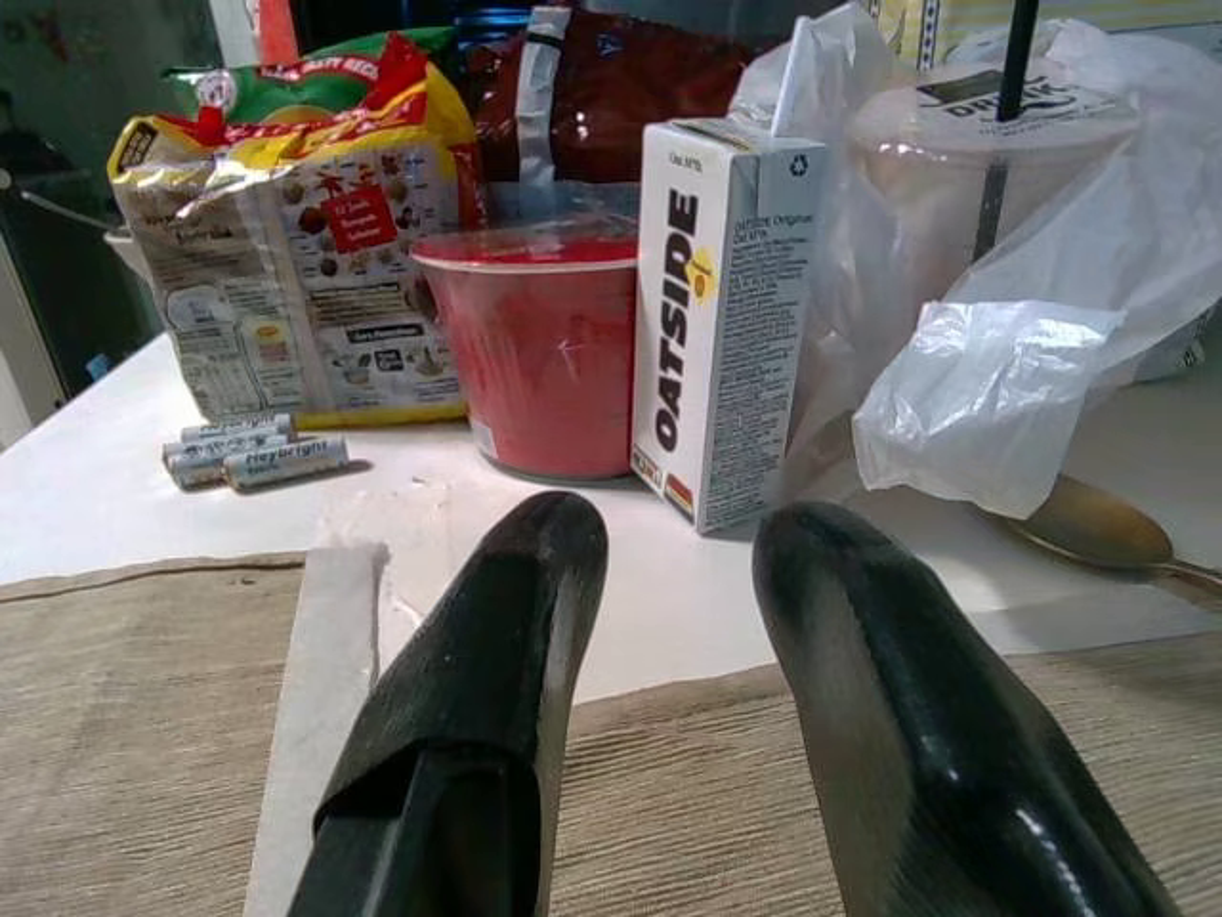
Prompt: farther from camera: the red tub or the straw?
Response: red tub

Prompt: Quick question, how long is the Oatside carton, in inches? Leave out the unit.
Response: 4.8

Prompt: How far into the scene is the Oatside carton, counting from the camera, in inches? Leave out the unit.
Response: 8.3

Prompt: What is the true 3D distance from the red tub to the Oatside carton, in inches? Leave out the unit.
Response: 2.9

